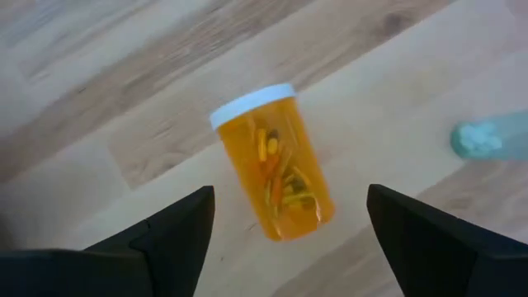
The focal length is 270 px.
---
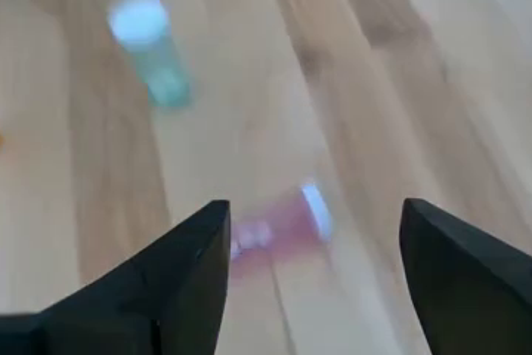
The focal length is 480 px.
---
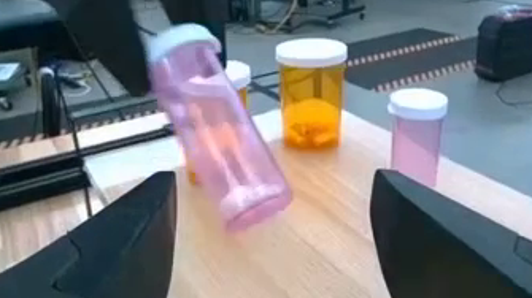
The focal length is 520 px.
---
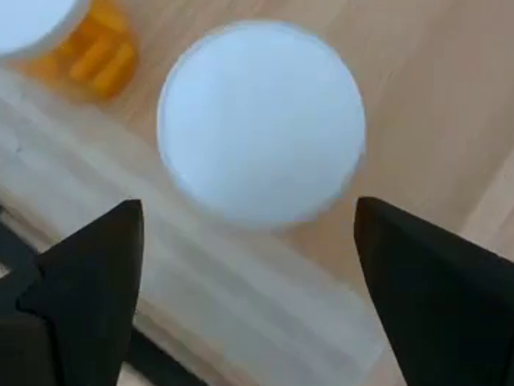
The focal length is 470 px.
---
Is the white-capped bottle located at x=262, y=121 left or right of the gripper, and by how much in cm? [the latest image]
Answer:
0.2 right
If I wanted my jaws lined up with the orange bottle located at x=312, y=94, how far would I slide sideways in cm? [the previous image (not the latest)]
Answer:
4.2 right
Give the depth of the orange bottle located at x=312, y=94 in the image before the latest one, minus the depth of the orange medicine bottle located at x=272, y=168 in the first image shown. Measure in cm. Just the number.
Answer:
19.8
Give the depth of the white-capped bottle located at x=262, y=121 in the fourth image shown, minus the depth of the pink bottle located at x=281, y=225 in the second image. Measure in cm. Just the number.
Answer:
-13.2
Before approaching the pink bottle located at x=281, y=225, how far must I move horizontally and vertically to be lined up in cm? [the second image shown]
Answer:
0.7 left, 6.6 down
